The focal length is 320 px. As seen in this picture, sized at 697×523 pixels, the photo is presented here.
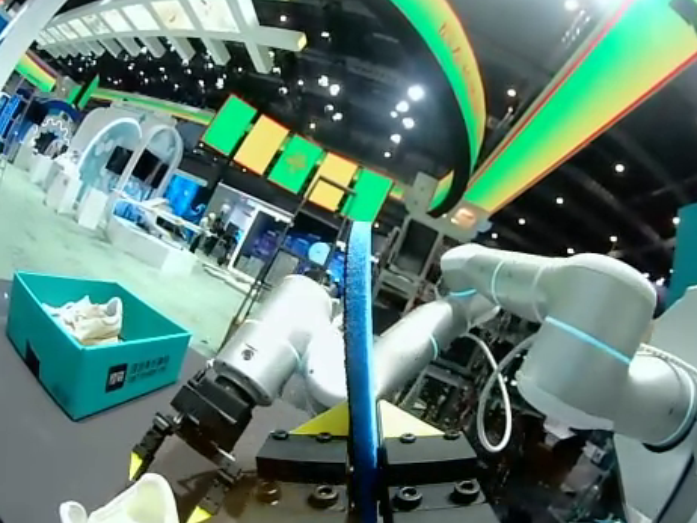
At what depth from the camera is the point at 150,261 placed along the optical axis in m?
4.243

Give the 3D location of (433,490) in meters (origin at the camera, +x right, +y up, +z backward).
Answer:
(0.021, -0.061, -0.067)

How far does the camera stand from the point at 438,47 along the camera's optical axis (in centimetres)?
328.0

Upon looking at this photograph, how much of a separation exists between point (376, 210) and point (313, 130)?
99.52 inches

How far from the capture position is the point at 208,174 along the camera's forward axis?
22.656ft

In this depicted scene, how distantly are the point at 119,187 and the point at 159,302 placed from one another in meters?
2.473

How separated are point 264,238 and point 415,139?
12.614 ft

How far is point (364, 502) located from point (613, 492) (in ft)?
6.540

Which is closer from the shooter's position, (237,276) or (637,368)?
(637,368)

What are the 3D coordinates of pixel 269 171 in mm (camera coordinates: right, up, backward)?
(-1843, 2092, -7036)

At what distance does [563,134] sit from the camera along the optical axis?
11.653ft

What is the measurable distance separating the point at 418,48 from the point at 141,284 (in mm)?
4662

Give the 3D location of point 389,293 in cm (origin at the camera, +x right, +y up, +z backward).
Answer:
(30.0, -23.0, -230.8)

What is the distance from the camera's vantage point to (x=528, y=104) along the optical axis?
13.876 feet

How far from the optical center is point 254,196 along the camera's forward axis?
6938mm

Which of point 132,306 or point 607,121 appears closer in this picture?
point 132,306

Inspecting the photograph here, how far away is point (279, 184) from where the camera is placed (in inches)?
276.64

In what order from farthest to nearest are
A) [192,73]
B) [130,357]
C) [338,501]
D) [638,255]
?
[192,73] > [638,255] > [130,357] > [338,501]

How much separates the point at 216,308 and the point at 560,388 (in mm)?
4682

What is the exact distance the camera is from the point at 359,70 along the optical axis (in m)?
5.195

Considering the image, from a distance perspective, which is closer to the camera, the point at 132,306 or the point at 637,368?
the point at 637,368

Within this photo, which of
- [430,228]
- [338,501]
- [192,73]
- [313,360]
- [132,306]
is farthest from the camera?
[192,73]

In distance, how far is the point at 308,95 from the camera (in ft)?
21.506
